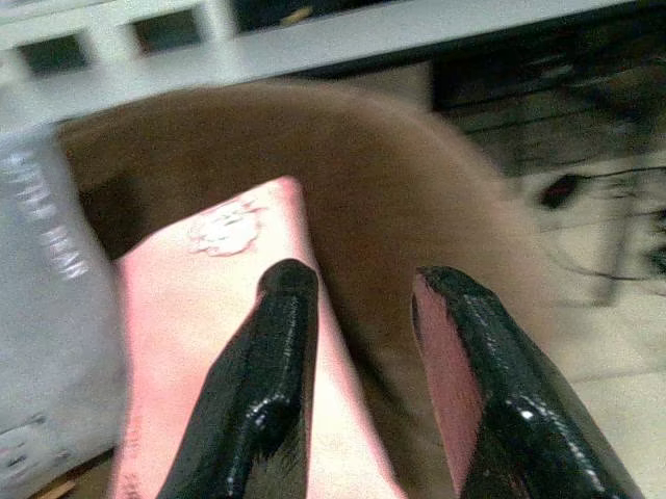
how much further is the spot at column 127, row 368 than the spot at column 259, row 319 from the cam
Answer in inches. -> around 17.9 inches
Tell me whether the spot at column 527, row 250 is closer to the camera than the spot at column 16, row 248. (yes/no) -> yes
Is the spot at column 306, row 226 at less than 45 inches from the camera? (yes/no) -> yes
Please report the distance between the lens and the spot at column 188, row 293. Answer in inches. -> around 19.1 inches
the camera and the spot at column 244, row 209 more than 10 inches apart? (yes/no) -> yes
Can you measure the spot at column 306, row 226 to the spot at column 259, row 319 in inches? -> around 18.9 inches
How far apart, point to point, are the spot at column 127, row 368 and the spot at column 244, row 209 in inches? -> around 9.7 inches
